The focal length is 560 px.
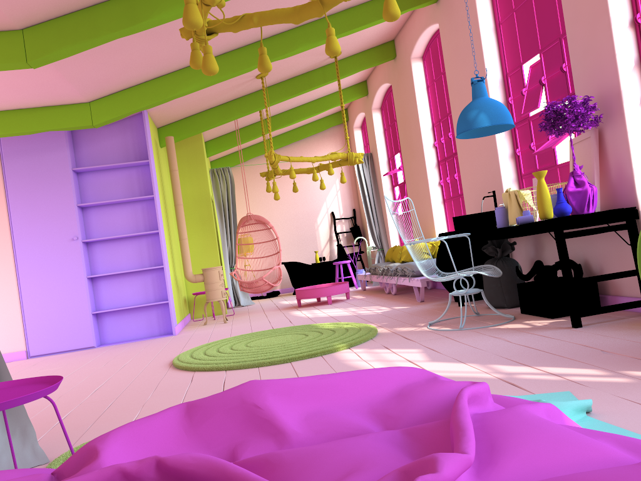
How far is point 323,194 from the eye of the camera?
43.3 ft

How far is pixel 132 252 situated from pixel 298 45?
11.4 feet

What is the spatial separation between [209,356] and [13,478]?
3641 millimetres

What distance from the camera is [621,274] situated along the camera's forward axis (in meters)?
4.12

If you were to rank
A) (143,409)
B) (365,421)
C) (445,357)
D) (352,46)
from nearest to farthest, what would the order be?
(365,421) → (143,409) → (445,357) → (352,46)

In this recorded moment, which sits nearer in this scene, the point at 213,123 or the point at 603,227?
the point at 603,227

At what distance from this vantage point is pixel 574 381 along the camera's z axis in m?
2.73

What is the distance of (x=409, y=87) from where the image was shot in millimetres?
8752

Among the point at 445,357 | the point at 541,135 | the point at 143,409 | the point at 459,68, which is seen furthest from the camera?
the point at 459,68

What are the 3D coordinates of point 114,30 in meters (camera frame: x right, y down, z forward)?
(-1.70, -1.79, 4.59)

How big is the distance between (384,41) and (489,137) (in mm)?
3503

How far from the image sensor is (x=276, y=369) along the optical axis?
4.10 meters

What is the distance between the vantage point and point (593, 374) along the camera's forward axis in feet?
9.23

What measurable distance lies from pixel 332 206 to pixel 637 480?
1249cm

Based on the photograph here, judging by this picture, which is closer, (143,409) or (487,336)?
(143,409)

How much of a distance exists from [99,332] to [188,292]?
224 cm

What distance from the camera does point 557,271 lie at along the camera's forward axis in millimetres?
5381

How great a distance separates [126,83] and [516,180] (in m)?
4.59

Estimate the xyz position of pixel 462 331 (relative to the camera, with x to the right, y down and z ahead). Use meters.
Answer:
(1.17, 0.70, 4.59)

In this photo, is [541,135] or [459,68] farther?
[459,68]

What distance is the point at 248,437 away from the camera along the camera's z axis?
131cm

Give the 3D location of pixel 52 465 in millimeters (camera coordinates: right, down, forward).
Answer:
(-1194, 976, 2477)

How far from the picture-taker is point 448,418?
1363 millimetres
